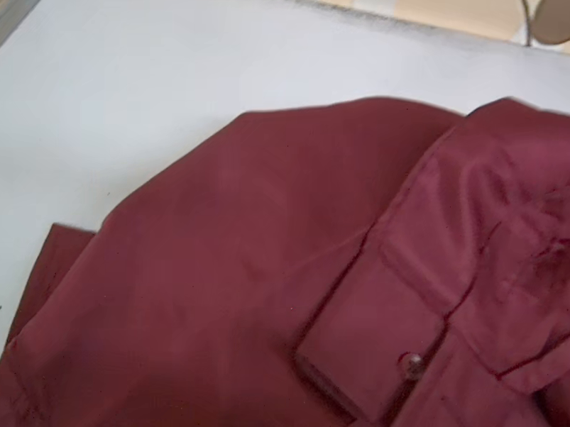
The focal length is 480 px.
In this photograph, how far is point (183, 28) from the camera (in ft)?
1.393

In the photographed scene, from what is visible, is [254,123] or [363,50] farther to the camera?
[363,50]

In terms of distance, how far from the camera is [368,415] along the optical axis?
0.190 metres

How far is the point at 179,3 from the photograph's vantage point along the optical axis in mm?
447

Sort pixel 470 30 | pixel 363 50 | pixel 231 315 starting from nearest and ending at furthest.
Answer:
pixel 231 315
pixel 363 50
pixel 470 30

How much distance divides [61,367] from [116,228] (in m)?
0.060

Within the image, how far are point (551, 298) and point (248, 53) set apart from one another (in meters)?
0.299

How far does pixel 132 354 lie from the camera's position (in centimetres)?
19.6

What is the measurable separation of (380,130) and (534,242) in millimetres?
100

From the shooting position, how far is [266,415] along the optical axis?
18.7cm

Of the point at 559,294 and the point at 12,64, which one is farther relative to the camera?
the point at 12,64

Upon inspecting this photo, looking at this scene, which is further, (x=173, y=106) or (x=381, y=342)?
(x=173, y=106)

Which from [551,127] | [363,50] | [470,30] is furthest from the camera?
[470,30]

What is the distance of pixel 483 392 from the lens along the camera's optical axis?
8.26 inches

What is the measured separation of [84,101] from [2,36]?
3.94 inches

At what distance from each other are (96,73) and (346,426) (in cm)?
31.3

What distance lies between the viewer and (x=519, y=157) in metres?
0.224

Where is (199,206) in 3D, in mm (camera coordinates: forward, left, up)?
(228, 40, 3)

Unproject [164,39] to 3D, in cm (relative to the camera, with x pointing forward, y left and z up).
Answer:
(41.2, 10.1, 13.7)

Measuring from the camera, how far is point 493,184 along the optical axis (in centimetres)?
22.7

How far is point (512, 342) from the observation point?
8.79 inches

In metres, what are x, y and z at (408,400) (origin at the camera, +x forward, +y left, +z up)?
(0.193, -0.052, -0.073)

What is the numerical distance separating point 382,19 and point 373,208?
0.974ft
